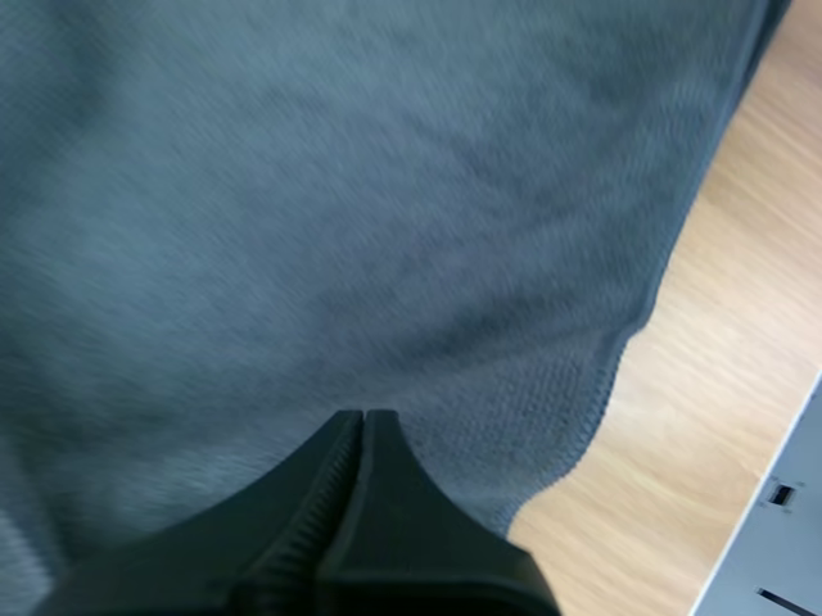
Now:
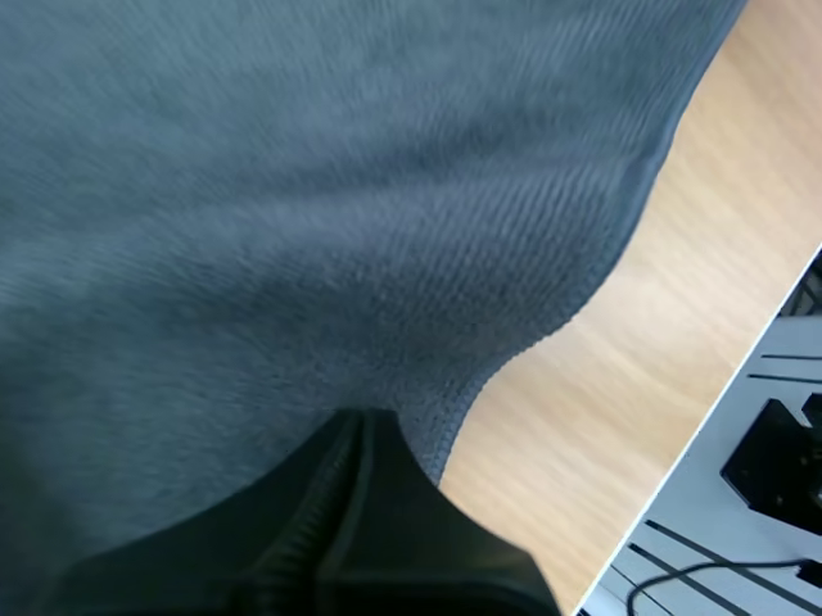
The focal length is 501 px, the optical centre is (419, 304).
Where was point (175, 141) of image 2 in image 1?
[267, 353]
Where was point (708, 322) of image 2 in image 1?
[726, 437]
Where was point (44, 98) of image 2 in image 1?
[180, 336]
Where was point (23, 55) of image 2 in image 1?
[167, 309]
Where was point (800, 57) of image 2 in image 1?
[781, 184]
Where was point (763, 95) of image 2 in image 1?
[750, 224]
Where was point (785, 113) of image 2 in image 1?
[775, 235]
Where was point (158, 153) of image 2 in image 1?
[256, 363]
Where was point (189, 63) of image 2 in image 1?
[273, 294]
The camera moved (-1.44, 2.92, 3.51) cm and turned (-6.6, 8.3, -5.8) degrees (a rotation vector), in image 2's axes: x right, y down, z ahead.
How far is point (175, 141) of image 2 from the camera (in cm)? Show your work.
Same point in image 1: (267, 353)
Lens distortion: small
Without the rotation = (267, 353) rotated by (6.6, -8.3, 5.8) degrees = (183, 276)
Disparity in y = 276 - 141 = 135 px
Pixels from centre = 276 - 304 = -28 px
Depth = (focal length × move down - pixels from centre × move ahead) / disparity = (501 × 2.92 - (-28) × 3.51) / 135 = (1462.92 - (-98.28)) / 135 = 1561.2 / 135 = 11.6 cm
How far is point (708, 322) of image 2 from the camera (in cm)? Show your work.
Same point in image 1: (726, 437)
Lens distortion: small
Without the rotation = (726, 437) rotated by (6.6, -8.3, 5.8) degrees = (617, 394)
Disparity in x = 617 - 708 = -91 px
Pixels from centre = 617 - 419 = 198 px
Depth = (focal length × move right - pixels from centre × move ahead) / disparity = (501 × (-1.44) - 198 × 3.51) / (-91) = (-721.44 - 694.98) / (-91) = -1416.42 / (-91) = 15.6 cm
